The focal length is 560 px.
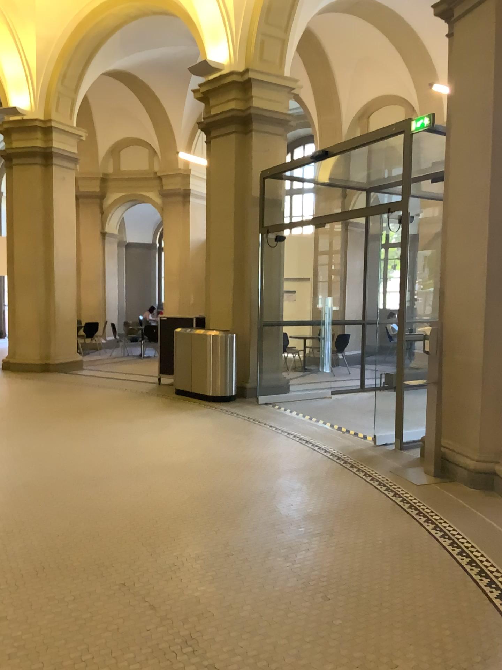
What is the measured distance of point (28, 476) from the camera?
4.52 meters

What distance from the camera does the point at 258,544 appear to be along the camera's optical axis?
3408 mm

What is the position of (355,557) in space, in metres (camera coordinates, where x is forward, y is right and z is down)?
(3.27, 0.62, 1.35)

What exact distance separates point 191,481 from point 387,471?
170 centimetres

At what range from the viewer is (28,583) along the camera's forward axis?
115 inches

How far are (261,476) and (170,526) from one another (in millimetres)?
1178

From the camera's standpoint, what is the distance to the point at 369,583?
117 inches

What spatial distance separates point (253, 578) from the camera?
3.00m

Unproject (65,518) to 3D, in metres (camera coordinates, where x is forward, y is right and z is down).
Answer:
(3.75, -1.24, 1.28)

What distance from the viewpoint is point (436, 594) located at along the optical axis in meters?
2.89

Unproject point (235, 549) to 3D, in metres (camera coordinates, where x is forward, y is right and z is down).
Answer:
(3.33, -0.09, 1.32)

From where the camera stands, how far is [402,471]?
4.84 m

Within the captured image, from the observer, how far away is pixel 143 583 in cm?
294

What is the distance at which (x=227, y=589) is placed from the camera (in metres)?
2.89
